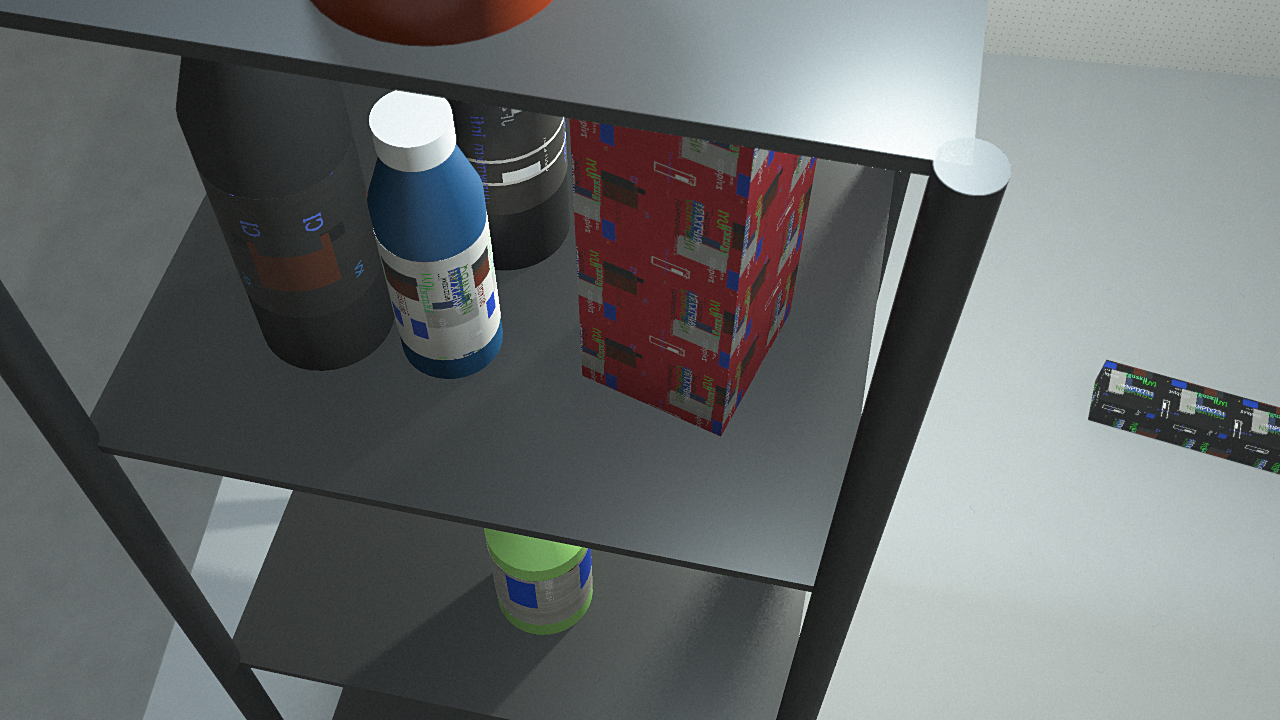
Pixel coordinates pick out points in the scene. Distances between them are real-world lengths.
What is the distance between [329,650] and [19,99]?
81.33 inches

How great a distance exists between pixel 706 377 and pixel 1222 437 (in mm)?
753

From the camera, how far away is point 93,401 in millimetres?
2101

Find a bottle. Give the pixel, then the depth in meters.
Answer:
(433, 238), 0.503 meters

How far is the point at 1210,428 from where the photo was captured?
112.1 centimetres

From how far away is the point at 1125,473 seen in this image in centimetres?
113.7

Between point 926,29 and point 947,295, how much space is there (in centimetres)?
7.0

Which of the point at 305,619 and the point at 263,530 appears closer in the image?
the point at 305,619

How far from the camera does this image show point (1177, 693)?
1.028 m

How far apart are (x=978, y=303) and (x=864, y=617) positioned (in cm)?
34.2

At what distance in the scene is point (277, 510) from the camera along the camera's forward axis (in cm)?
111.0

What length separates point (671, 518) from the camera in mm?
546

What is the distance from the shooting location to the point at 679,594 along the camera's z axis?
796mm

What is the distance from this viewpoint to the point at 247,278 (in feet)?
1.775

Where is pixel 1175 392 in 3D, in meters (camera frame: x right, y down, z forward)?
(0.462, 0.028, 1.141)

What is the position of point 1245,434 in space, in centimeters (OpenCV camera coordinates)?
(51.2, 6.3, 111.8)

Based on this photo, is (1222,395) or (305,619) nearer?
(305,619)
